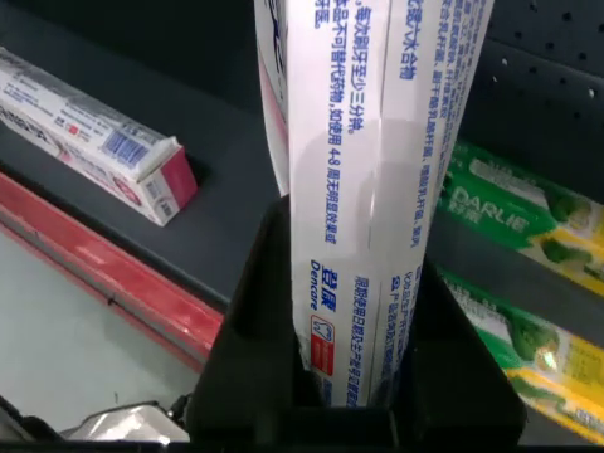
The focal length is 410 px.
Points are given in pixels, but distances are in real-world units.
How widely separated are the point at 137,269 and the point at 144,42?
0.900 feet

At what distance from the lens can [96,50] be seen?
0.448 metres

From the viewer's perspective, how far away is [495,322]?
247 mm

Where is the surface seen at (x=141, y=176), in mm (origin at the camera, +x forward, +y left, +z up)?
(271, 106, 33)

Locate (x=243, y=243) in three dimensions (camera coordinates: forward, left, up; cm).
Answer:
(32.2, 4.6, -1.3)

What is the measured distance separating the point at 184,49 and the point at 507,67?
322mm

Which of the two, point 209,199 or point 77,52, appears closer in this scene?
point 209,199

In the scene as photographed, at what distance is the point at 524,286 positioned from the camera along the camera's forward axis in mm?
294

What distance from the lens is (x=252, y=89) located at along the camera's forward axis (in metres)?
0.405

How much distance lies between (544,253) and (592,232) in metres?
0.034

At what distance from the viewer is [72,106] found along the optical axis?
0.300m

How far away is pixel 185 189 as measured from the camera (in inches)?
12.48

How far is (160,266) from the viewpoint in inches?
12.44

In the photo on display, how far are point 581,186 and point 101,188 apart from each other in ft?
1.328

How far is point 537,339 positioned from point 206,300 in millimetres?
219

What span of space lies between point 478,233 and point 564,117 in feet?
0.477

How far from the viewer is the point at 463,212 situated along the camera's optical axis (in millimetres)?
308

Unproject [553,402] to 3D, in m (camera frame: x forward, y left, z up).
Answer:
(0.244, -0.150, -0.105)

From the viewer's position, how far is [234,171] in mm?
355
